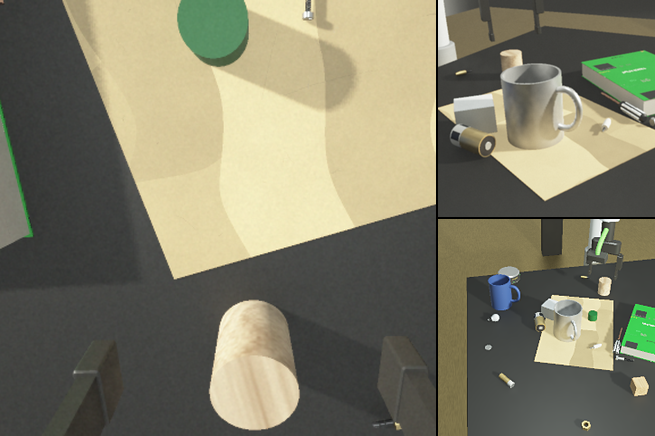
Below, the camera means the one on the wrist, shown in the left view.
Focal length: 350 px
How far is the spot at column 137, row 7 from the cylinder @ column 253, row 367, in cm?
18.6 cm
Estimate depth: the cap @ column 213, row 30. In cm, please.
15.4 cm
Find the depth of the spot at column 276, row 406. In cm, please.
17.2 cm
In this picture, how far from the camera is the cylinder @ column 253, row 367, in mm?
167 mm
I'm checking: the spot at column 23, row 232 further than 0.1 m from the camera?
yep
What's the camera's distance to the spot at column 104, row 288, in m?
0.223 m
